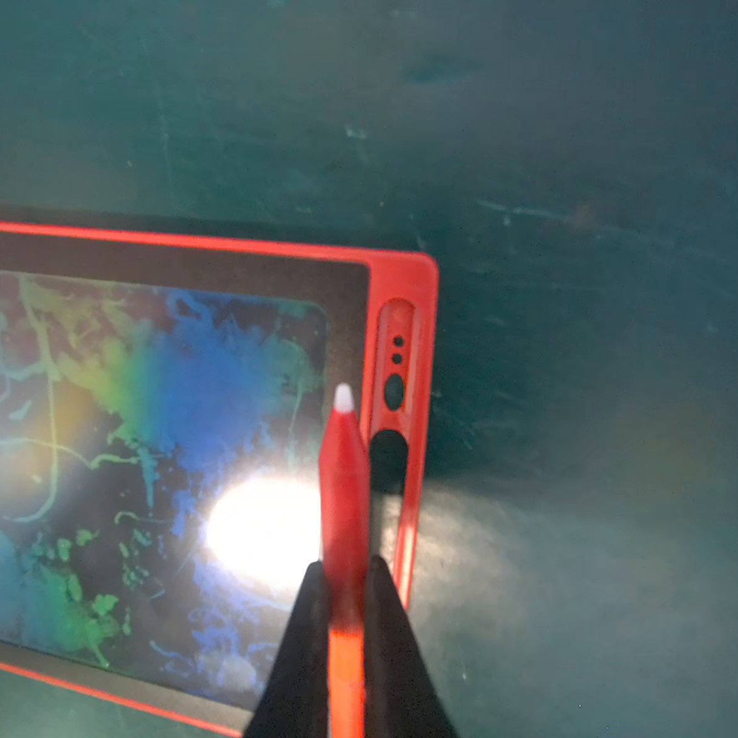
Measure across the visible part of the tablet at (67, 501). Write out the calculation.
Real size ~ 14.5 cm
Edge pixels: (53, 683), (89, 228)
Size in pixels = sqrt((89 - 53)**2 + (683 - 228)**2) = 456 px
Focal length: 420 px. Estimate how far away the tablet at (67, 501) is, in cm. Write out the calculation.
Depth = focal length * real size / size in pixels = 420 * 14.5 / 456 = 13.4 cm
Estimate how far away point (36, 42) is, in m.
0.102
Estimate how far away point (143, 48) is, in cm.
9.8
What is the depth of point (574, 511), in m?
0.101
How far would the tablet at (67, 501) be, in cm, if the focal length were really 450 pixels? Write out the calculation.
Depth = focal length * real size / size in pixels = 450 * 14.5 / 456 = 14.3 cm
